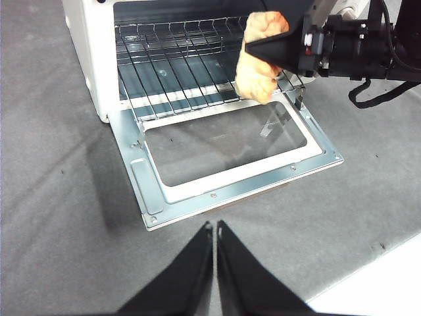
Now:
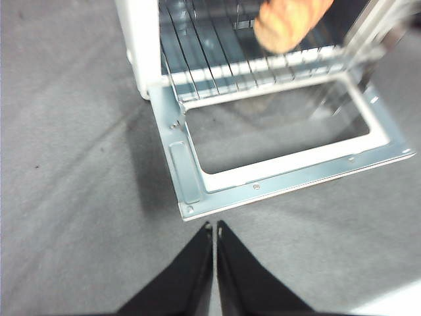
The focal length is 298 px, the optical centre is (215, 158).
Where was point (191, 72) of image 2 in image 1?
[148, 96]
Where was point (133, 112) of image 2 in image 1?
[93, 135]
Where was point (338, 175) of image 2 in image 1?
[284, 180]
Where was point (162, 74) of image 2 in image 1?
[121, 99]
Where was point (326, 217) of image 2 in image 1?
[277, 220]
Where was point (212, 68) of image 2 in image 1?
[167, 92]
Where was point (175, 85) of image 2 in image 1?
[134, 108]
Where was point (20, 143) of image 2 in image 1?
out of view
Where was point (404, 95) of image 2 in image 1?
[333, 113]
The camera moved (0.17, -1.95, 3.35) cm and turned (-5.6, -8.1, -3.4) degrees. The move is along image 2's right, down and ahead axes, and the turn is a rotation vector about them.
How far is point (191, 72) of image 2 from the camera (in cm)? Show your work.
Match in image 1: (148, 96)
Lens distortion: small
Corrected for the turn = (148, 96) rotated by (5.6, 8.1, 3.4) degrees = (195, 64)
Parallax in y = 64 - 72 = -8 px, too small to triangulate
Estimated depth ≈ 33.9 cm
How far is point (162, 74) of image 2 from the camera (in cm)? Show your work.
Match in image 1: (121, 99)
Lens distortion: small
Corrected for the turn = (121, 99) rotated by (5.6, 8.1, 3.4) degrees = (168, 66)
Parallax in y = 66 - 74 = -8 px, too small to triangulate
Estimated depth ≈ 33.4 cm
